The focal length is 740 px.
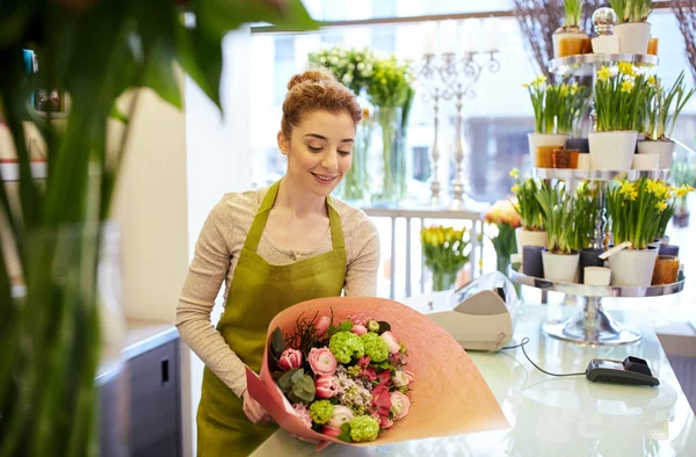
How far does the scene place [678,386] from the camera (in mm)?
1907

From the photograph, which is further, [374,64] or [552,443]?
[374,64]

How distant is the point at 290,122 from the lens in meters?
1.88

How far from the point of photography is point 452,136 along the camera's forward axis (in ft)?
14.3

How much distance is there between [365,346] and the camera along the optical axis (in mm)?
1391

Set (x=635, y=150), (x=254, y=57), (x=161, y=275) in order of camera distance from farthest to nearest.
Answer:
(x=254, y=57), (x=161, y=275), (x=635, y=150)

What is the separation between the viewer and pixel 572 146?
249 cm

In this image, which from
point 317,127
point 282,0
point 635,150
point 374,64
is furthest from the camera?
point 374,64

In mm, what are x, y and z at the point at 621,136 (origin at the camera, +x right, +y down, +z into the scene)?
(867, -293, 2346)

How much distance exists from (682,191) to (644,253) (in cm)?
23

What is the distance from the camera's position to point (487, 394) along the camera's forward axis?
4.56 feet

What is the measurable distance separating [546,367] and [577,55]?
42.0 inches

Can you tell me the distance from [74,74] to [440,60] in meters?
3.89

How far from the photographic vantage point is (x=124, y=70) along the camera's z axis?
1.57 feet

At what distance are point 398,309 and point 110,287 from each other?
1057mm

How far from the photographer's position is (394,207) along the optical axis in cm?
402

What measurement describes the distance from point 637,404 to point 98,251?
5.27 feet

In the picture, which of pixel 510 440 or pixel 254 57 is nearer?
pixel 510 440

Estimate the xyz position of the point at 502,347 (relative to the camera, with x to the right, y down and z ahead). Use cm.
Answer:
(47, 36, 222)

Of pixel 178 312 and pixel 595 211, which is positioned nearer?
pixel 178 312

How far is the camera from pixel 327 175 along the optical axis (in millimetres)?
1810

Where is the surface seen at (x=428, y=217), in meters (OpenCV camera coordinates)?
(0.43, -0.06, 3.91)

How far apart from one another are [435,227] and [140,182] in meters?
1.34
